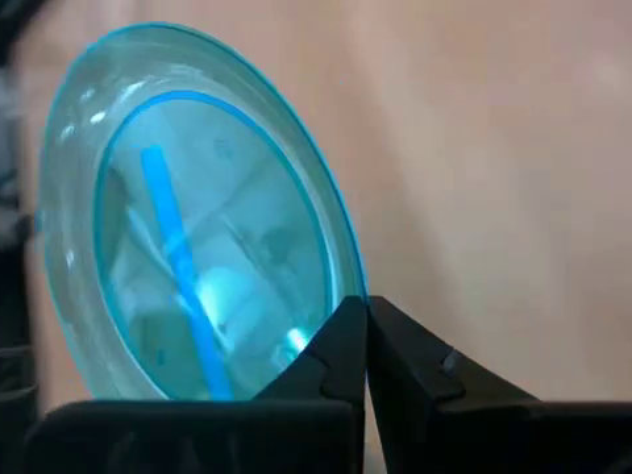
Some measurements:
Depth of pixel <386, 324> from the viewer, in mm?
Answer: 87 millimetres.
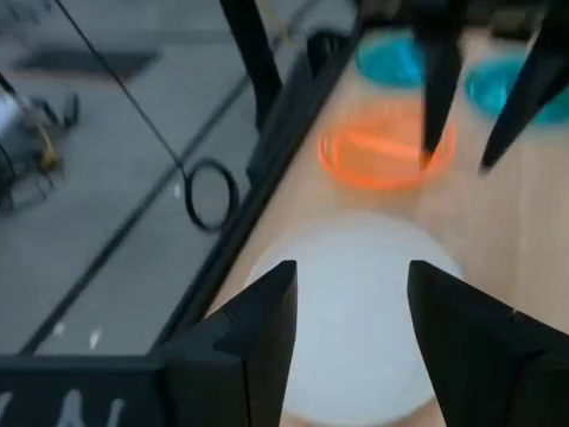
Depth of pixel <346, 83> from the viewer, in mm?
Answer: 563 millimetres.
